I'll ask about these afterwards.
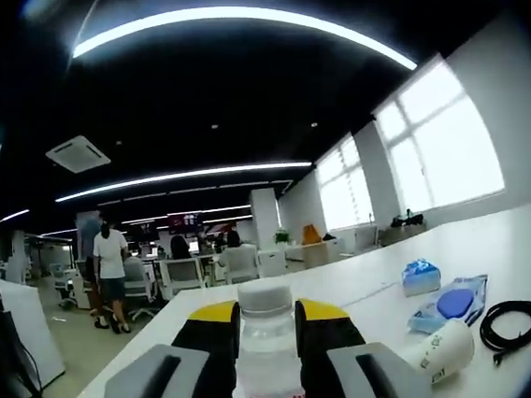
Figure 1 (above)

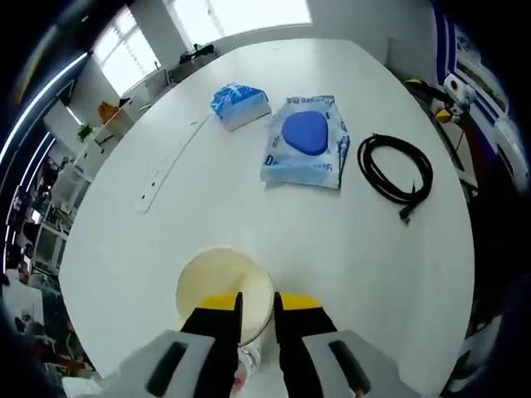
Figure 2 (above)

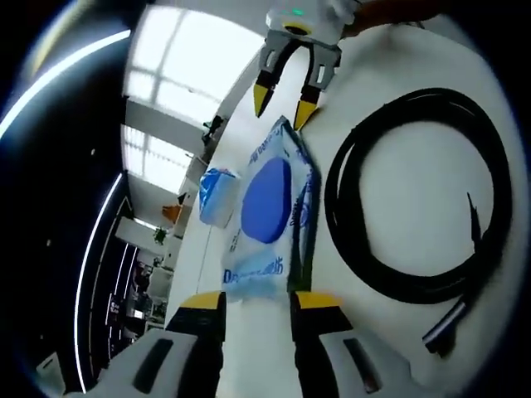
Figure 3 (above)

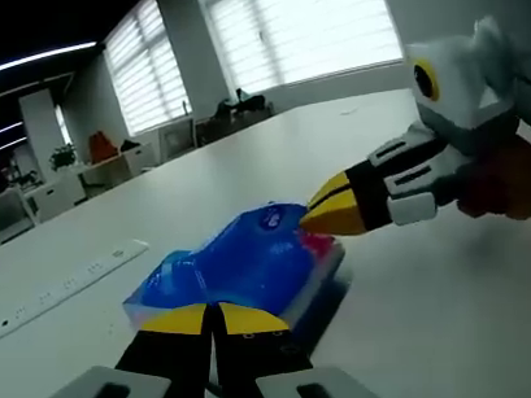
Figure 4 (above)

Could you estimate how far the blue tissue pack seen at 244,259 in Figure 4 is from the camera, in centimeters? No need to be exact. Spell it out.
sixteen centimetres
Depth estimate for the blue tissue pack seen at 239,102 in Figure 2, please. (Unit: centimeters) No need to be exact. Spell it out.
thirty centimetres
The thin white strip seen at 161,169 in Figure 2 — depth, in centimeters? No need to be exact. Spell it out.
thirty-four centimetres
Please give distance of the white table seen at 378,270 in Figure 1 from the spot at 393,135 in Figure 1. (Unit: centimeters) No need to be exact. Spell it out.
two hundred sixty-seven centimetres
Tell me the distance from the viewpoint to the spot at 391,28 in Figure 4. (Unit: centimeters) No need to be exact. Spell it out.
one hundred fifty-five centimetres
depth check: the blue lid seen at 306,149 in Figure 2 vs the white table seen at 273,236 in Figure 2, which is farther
the blue lid
